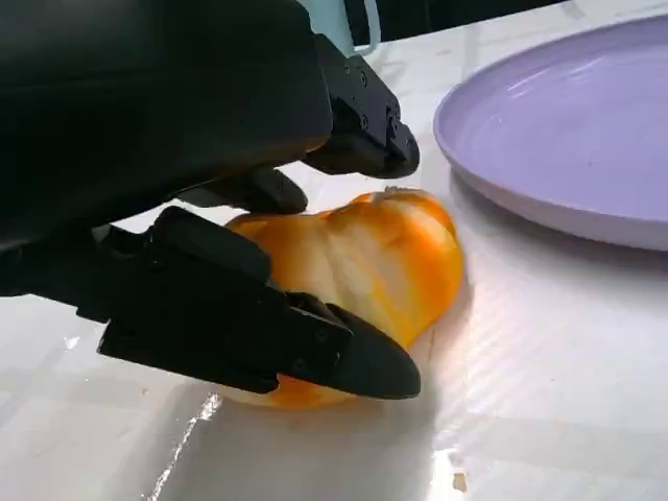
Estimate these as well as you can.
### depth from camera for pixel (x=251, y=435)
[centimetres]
~13.0 centimetres

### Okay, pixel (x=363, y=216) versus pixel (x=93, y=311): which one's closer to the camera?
pixel (x=93, y=311)

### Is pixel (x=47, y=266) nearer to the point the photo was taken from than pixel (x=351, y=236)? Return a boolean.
true

